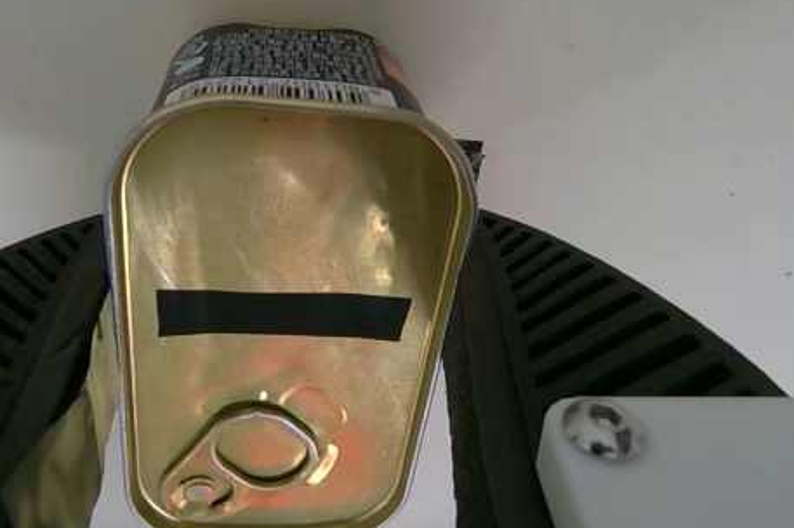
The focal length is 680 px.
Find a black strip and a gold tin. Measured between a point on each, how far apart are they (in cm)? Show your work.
Black strip: at (188, 311), depth ≈ 10.6 cm
Gold tin: at (289, 235), depth ≈ 10.4 cm
Gap across the image ≈ 2.0 cm
Depth gap = 10.6 - 10.4 = 0.2 cm
Straight-line distance = √(gap across the image² + depth gap²) = √(2.0² + 0.2²) = 2.0 cm
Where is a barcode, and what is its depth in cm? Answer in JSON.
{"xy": [277, 87], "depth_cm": 10.0}
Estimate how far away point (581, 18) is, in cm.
14.7
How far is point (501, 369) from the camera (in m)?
0.086
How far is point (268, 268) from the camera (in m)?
0.105
